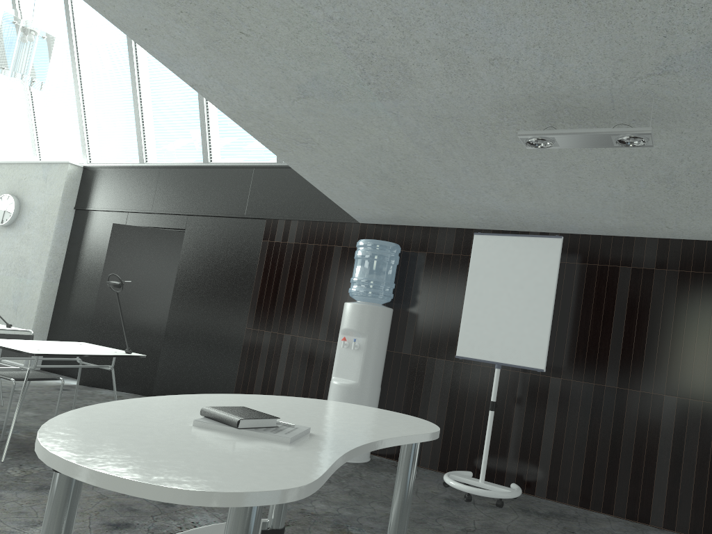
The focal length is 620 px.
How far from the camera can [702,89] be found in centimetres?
268

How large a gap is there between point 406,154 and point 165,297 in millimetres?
3773

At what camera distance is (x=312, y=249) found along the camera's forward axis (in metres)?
5.84

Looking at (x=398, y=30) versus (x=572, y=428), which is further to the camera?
(x=572, y=428)

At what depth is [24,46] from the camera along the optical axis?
359 cm

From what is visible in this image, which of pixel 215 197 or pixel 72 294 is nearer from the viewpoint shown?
pixel 215 197

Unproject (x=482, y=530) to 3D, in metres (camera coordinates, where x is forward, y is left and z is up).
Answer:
(3.64, -0.75, -1.56)

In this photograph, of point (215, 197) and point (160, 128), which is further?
point (160, 128)

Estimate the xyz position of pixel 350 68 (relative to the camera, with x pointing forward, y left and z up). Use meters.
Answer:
(3.13, 0.03, 1.01)

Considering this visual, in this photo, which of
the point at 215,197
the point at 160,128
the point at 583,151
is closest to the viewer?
the point at 583,151

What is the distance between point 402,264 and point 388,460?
5.43ft

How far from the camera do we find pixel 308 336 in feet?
18.7

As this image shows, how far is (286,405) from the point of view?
2439mm

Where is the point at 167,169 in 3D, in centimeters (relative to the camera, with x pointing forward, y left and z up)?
(695, 212, 110)

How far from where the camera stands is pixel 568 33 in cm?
252

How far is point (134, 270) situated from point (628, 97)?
17.9 ft

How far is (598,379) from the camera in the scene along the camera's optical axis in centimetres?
449

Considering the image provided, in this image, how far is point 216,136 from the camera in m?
6.61

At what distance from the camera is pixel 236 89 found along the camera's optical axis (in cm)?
361

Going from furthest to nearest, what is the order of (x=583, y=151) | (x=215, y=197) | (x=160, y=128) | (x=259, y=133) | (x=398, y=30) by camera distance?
(x=160, y=128) > (x=215, y=197) > (x=259, y=133) > (x=583, y=151) > (x=398, y=30)

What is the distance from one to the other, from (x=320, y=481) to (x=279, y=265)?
4.61 m

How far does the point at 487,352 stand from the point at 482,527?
1248 mm

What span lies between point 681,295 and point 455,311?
5.42 ft
